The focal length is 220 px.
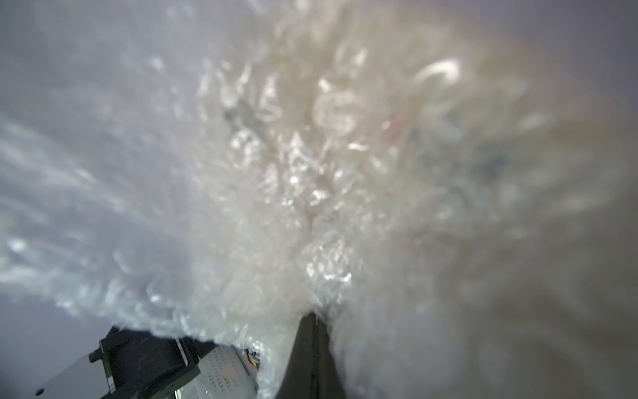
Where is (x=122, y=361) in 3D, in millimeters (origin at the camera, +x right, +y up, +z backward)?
(-204, -162, -236)

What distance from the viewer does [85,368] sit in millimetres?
223

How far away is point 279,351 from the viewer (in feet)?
0.33

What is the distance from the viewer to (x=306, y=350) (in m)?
0.07

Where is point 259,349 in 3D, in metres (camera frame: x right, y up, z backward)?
(-0.027, -0.069, -0.110)

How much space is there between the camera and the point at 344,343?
7.3cm

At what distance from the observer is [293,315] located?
3.81 inches

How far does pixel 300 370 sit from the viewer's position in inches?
2.53

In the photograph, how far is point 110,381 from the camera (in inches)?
8.88

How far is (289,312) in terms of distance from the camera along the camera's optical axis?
9.7cm

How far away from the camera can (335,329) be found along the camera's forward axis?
0.255 ft
